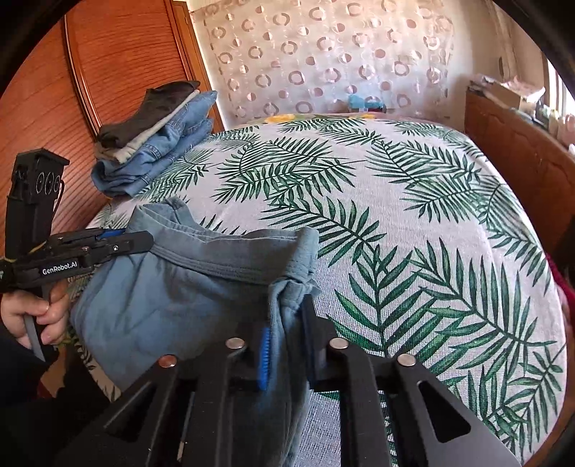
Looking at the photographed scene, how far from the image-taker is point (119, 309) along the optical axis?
0.446 feet

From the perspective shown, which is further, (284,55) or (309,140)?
(284,55)

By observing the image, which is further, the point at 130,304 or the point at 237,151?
the point at 237,151

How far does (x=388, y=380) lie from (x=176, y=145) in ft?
1.396

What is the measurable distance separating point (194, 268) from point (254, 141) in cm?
27.1

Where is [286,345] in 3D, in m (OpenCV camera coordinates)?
(0.000, 0.043, 0.093)

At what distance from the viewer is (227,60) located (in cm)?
154.2

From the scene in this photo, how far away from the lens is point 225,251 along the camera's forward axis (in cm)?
15.4

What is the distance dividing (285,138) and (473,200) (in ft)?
0.930

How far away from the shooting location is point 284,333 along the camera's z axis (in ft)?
0.314

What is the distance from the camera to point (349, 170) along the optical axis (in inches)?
9.50

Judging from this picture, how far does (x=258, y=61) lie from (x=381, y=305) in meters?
2.239

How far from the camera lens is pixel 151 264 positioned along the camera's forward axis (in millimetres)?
155

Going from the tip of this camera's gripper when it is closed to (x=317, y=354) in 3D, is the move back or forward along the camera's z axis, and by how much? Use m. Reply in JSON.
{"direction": "back", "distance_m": 0.056}

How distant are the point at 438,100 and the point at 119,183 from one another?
2.215m

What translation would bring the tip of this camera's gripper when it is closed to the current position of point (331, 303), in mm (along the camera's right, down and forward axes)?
(28, -1, 10)

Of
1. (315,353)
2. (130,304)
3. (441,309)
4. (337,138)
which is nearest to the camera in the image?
(315,353)

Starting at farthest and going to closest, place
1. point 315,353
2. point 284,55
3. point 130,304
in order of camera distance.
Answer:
point 284,55, point 130,304, point 315,353

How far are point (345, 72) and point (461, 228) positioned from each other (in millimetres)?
1981

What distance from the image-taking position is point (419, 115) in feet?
4.790

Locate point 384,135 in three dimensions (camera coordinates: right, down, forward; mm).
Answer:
(158, -177, 301)

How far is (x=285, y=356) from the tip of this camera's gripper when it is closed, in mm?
41

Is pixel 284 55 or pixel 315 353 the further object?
pixel 284 55

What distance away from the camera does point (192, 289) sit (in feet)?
0.482

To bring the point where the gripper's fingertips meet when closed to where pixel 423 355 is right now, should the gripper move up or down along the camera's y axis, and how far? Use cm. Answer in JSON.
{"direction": "down", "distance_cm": 2.6}

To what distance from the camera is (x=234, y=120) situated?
6.732ft

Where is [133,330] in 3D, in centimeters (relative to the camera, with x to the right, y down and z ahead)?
(-11.3, 6.2, 13.1)
